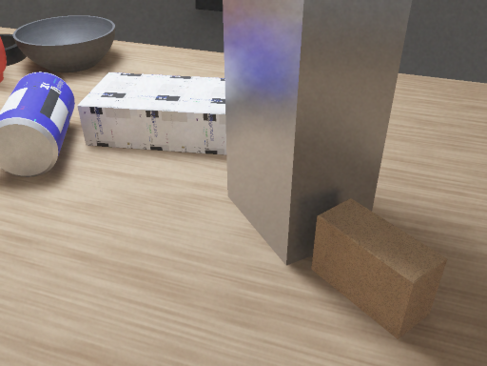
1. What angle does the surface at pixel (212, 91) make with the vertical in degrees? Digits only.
90
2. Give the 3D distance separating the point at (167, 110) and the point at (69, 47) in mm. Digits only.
255
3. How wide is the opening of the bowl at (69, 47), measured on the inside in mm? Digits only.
138
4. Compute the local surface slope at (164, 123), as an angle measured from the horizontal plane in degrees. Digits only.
90
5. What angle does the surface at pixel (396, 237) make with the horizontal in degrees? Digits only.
0
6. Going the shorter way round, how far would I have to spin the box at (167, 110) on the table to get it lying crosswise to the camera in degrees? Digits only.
8
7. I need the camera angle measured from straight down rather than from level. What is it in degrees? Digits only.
55
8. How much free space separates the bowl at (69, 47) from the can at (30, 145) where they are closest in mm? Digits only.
128
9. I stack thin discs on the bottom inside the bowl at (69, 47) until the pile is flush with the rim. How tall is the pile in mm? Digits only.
47
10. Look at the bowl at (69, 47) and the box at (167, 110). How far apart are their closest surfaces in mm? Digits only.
118
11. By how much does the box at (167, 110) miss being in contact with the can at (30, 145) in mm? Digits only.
14
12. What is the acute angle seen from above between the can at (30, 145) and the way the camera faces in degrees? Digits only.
8
